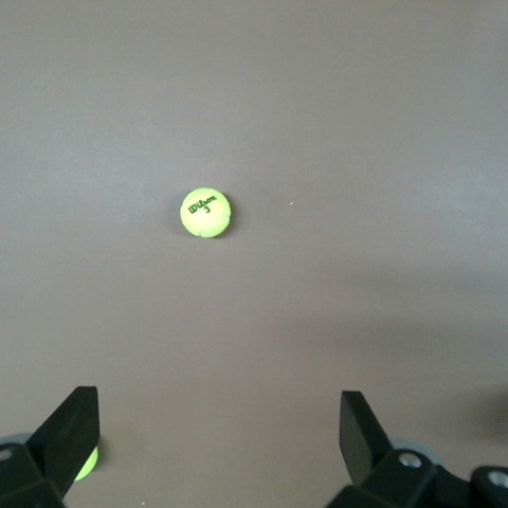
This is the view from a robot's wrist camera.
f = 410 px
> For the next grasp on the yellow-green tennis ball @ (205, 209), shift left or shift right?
The yellow-green tennis ball @ (205, 209)? left.
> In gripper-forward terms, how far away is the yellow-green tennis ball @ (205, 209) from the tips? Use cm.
The yellow-green tennis ball @ (205, 209): 39.2cm.
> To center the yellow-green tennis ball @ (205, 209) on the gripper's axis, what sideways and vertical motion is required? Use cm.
It's 4.3cm left and 9.4cm up in the gripper's frame.
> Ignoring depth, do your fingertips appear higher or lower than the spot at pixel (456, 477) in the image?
The fingertips are higher in the image.
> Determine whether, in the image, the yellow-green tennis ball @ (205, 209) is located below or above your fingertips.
In the image, the yellow-green tennis ball @ (205, 209) is above the fingertips.
